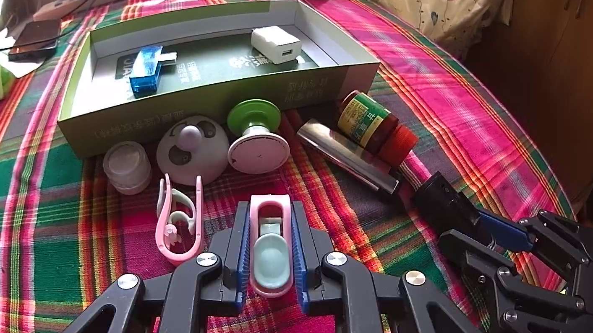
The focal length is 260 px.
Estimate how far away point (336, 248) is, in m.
0.125
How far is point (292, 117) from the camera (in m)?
0.189
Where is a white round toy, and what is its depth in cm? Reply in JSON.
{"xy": [192, 149], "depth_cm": 13.7}
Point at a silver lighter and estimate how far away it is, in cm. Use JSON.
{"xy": [348, 157], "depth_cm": 15.6}
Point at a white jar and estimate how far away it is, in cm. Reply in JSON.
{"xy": [127, 166], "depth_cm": 12.6}
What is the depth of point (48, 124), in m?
0.160
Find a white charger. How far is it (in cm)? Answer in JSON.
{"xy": [277, 44], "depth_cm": 21.7}
